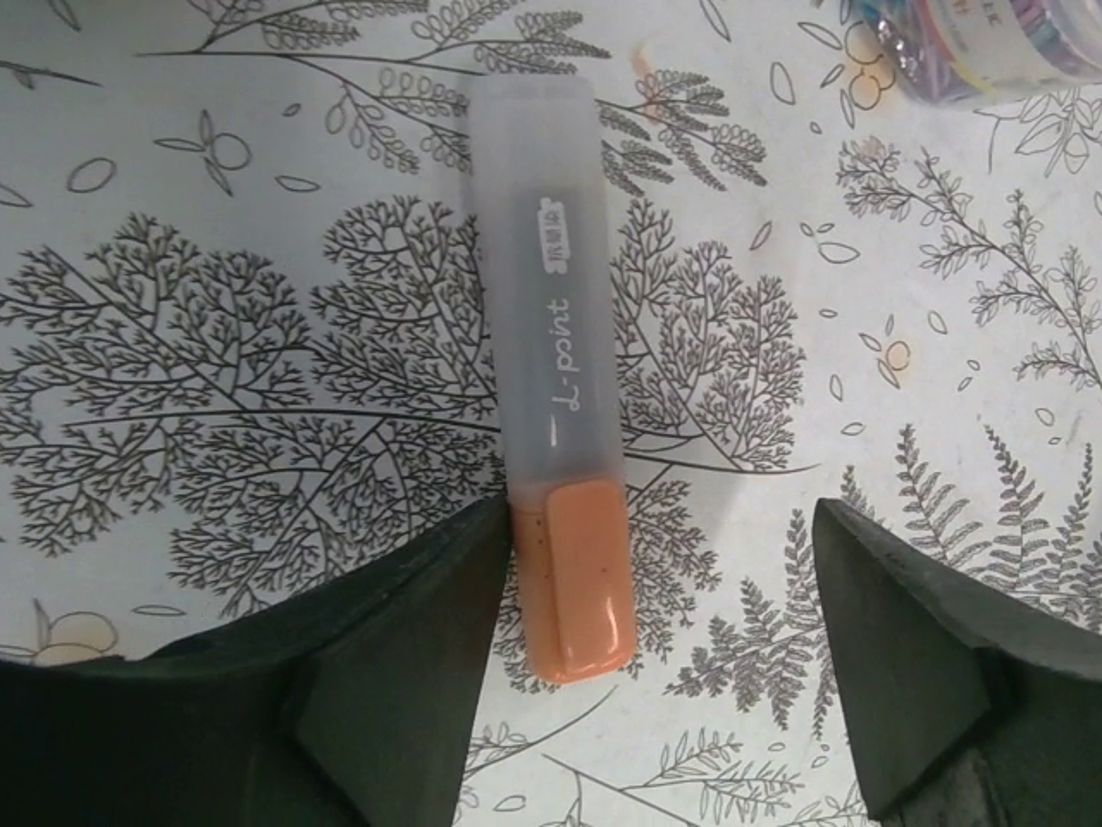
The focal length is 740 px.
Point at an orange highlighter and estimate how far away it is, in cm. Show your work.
Pixel: (531, 111)
Endpoints: (531, 77), (573, 682)
Size in the image = √((573 - 531)² + (682 - 77)²) = 606 px
Physical size ≈ 11.6 cm
Distance = focal length · physical size / size in the image = 740 · 11.6 / 606 = 14.2 cm
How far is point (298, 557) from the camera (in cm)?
13.9
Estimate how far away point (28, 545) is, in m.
0.12
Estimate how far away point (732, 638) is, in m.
0.18
